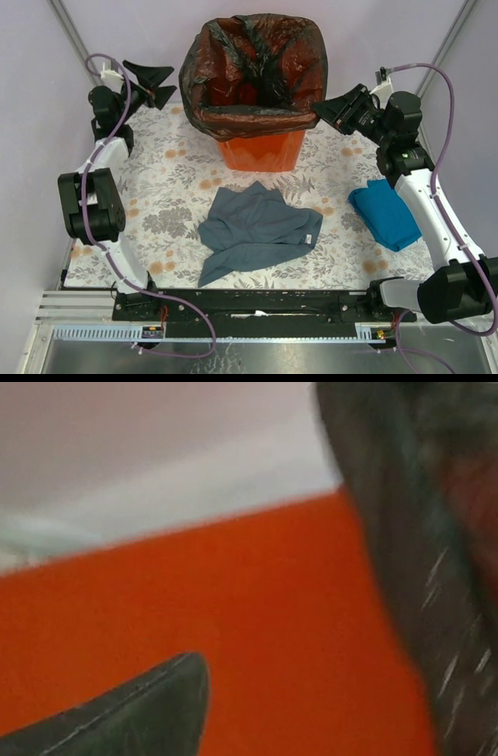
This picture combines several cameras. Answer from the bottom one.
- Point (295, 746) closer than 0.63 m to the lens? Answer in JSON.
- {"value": true}
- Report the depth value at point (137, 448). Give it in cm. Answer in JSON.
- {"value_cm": 57}
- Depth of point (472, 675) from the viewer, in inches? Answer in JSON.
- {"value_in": 8}
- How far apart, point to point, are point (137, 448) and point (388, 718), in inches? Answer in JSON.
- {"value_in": 15}
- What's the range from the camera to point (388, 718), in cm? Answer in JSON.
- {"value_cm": 24}
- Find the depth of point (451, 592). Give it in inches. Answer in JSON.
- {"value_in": 9}
